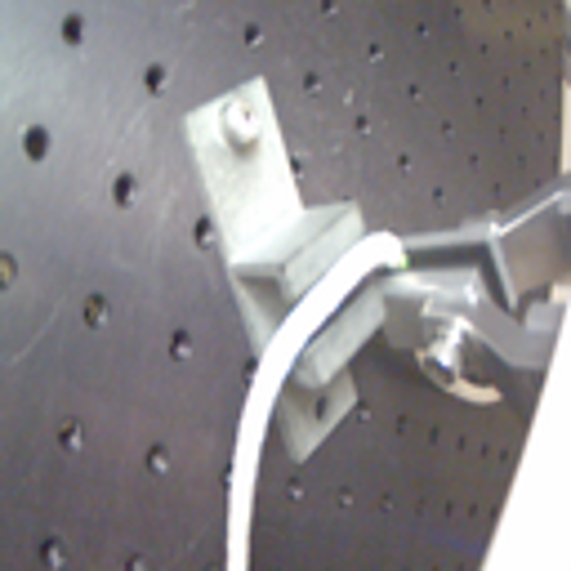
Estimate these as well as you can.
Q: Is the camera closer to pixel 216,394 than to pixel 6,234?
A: No
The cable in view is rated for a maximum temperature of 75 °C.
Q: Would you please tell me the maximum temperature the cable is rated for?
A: 75 °C
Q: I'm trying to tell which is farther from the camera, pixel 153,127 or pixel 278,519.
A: Pixel 278,519
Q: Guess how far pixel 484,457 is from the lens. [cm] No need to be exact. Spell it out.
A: Twenty-two centimetres
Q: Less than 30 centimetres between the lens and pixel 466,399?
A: Yes
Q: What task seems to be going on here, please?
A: Possibly mounting hardware or routing a cable
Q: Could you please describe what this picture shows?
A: A white cable curves past a pale metal bracket on a dark board dotted with holes, with a grey clamp-like part to the right.
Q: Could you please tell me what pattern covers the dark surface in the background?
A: Rows of small round holes
